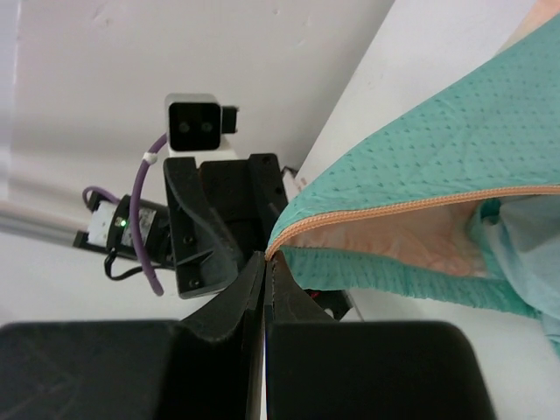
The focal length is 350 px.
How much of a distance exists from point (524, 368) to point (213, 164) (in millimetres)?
284

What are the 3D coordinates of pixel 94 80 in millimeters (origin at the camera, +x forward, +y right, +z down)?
(629, -343, -243)

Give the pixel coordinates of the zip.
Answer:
[420,206]

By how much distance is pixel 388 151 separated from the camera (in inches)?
6.13

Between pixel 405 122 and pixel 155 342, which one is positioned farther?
pixel 405 122

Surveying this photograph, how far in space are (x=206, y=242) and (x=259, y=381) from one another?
181 millimetres

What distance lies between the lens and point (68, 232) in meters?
0.666

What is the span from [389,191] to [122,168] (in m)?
0.727

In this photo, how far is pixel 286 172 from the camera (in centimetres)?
77.0

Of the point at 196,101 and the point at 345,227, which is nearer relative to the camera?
the point at 345,227

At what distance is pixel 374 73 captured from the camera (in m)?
0.585

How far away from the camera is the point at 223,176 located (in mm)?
262

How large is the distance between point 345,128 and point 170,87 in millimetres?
339

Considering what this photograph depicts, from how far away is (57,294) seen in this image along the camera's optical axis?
817mm

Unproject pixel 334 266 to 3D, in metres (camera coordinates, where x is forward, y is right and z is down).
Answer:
(0.180, 0.027, 0.028)

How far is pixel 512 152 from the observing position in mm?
155

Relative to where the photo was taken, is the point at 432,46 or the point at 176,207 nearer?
the point at 176,207

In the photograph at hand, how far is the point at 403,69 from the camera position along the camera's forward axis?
514 mm
